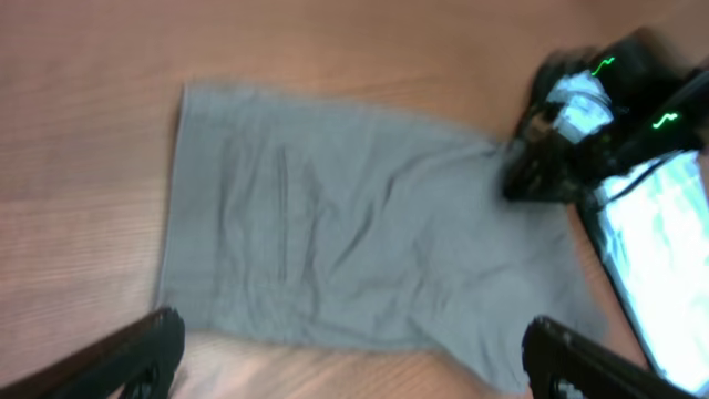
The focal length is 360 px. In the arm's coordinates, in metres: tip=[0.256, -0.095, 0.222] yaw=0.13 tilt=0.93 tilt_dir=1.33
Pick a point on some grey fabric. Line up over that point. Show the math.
Grey fabric: at (350, 243)
Where the gripper would land: (226, 338)
Error right in the picture ≈ 0.109 m
Error up in the picture ≈ 0.093 m
Picture right, in the arm's axes = (cos(yaw), sin(yaw)) = (cos(0.13), sin(0.13)) = (0.992, 0.130)
Picture up, in the arm's axes = (-sin(yaw), cos(yaw)) = (-0.130, 0.992)
Move = error right × picture right + error up × picture up = 0.109 × (0.992, 0.130) + 0.093 × (-0.130, 0.992) = (0.096, 0.106) m
New position = tip + move = (0.256, -0.095) + (0.096, 0.106) = (0.352, 0.011) m
Distance to move = √(0.096² + 0.106²) = 0.143 m
Lined up before moving (within 0.02 m)? 0.143 ≥ 0.02, so no
